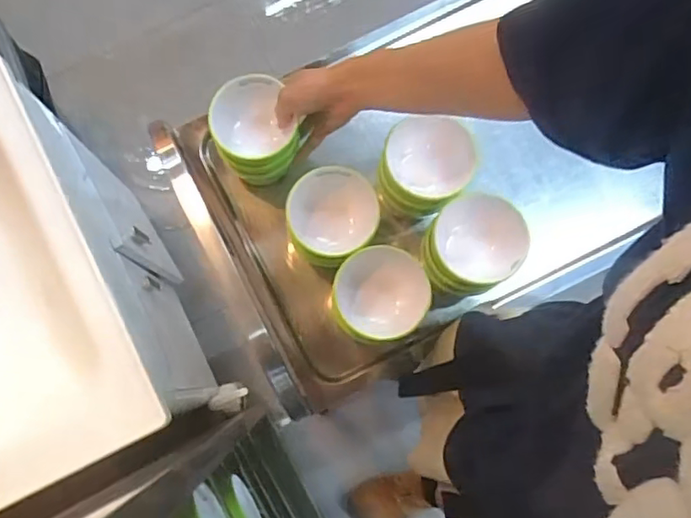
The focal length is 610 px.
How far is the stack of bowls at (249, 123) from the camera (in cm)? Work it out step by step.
Edge pixels: (254, 73), (255, 186)
Actual size ≈ 15.0 cm
Size in the image = √((255 - 254)² + (186 - 73)²) = 113 px
Depth = focal length · actual size / size in the image = 610 · 15.0 / 113 = 81.0 cm
